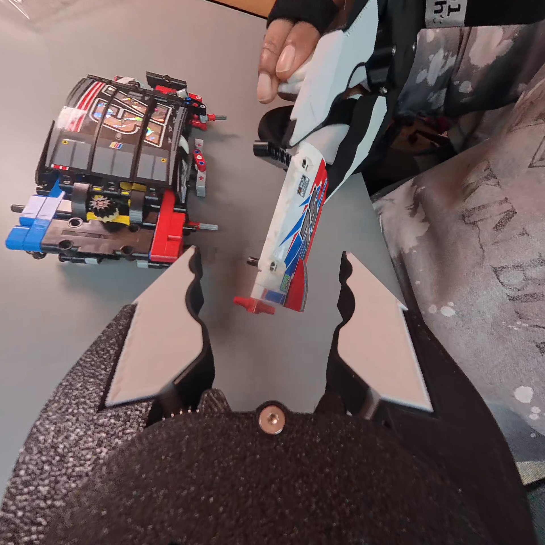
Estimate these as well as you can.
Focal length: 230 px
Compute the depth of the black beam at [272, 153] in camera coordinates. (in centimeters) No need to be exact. Around 12 centimeters.
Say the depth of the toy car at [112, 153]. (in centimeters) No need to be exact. Around 15 centimeters.
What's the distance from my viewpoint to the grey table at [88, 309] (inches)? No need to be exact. I'd estimate 6 inches.
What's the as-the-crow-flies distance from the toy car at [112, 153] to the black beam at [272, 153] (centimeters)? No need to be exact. It's about 11 centimeters.
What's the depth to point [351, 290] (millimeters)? Approximately 97 millimeters.
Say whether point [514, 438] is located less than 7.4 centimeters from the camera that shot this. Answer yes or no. no
